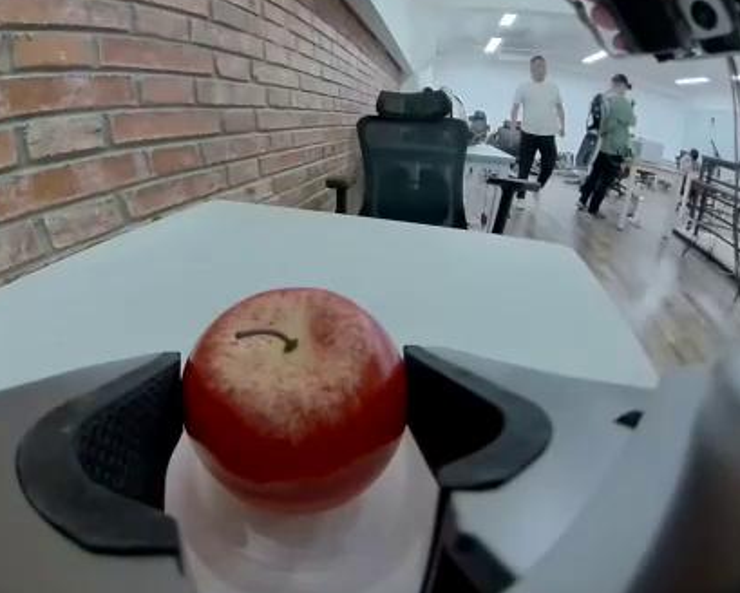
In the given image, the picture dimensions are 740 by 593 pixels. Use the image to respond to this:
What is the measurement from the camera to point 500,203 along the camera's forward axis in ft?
2.956

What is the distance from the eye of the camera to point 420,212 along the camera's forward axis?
1160 mm

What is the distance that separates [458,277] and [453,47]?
4631mm

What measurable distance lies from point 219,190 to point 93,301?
1.179 ft

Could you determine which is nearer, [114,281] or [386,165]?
[114,281]

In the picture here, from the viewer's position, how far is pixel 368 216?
1158 millimetres

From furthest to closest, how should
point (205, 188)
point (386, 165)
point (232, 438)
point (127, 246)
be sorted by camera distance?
point (386, 165)
point (205, 188)
point (127, 246)
point (232, 438)

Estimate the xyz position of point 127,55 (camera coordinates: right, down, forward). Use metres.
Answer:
(-0.321, -0.325, 0.180)

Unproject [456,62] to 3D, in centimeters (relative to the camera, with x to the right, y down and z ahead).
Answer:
(152.9, -333.2, 319.4)

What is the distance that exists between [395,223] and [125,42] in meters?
0.475

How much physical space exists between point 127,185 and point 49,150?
0.407ft

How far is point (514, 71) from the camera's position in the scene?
3.100 metres

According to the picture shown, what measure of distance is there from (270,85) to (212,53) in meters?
0.205

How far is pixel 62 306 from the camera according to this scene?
0.518 feet

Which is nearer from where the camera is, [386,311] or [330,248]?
[386,311]

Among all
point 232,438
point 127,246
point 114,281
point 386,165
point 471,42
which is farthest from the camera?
point 471,42

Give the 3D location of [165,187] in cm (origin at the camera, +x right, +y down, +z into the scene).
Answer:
(-32.6, -16.7, 33.2)

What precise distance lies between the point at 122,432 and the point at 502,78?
4.953 metres

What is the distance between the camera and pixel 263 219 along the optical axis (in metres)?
0.362

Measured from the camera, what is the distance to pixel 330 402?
0.288 ft

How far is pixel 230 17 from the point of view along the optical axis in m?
0.312

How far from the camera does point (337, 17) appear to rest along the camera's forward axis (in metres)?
0.735

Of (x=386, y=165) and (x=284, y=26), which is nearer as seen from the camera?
(x=284, y=26)
